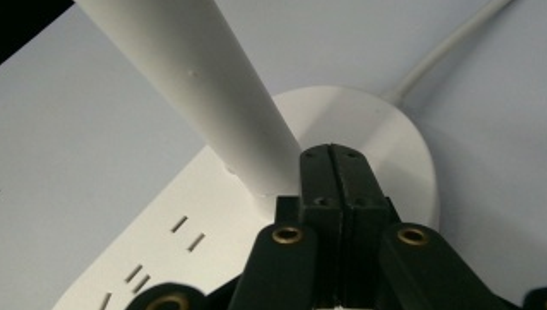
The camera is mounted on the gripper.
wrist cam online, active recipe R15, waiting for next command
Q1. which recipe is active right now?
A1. The active recipe is R15.

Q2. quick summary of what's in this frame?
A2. A dark gripper is in front of a white tube, a round white base and a flat white piece with narrow slots, all on a pale surface.

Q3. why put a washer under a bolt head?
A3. It spreads the clamping load and protects the surface from damage.

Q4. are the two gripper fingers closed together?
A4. Yes, they're closed.

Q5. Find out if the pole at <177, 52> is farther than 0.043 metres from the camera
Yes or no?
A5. yes

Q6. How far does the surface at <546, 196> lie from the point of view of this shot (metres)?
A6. about 0.129 metres

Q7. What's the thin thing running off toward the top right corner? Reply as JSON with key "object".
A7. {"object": "white cord"}

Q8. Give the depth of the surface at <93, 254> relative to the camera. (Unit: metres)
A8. about 0.200 metres

